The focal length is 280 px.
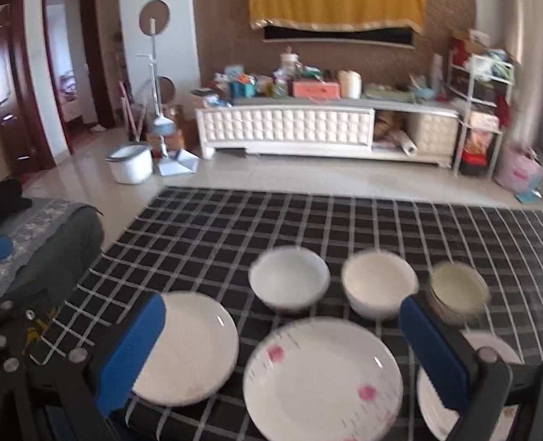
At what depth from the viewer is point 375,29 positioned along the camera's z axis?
4.762 feet

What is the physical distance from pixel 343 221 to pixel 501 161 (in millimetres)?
1714

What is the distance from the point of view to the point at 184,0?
155.6 cm

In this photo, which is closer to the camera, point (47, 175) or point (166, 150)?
point (166, 150)

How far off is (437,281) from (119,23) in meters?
3.768

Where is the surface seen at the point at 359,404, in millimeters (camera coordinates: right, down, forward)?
(105, 229, 279)

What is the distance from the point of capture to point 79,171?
2.073 meters

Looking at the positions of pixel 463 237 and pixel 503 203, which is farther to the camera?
pixel 503 203

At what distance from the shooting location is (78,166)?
218.6 centimetres

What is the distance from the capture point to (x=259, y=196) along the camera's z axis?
2.267 ft

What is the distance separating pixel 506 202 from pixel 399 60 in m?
1.219

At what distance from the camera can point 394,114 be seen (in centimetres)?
176.2

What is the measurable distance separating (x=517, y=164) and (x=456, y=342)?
2022 millimetres

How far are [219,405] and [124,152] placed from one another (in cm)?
182.9

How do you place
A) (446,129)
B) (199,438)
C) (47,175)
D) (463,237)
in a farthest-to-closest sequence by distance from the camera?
(47,175) → (446,129) → (463,237) → (199,438)

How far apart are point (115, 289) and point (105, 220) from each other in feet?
3.869

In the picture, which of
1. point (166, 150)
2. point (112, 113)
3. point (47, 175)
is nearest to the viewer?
point (166, 150)

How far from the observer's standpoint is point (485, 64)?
1.130 meters

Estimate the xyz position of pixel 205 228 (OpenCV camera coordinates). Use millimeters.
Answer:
(-144, 18, 602)

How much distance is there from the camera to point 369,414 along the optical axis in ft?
0.863

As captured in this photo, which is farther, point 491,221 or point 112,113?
point 112,113

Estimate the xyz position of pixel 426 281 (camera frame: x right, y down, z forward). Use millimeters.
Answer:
(274, 110, 435)

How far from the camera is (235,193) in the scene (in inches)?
27.98
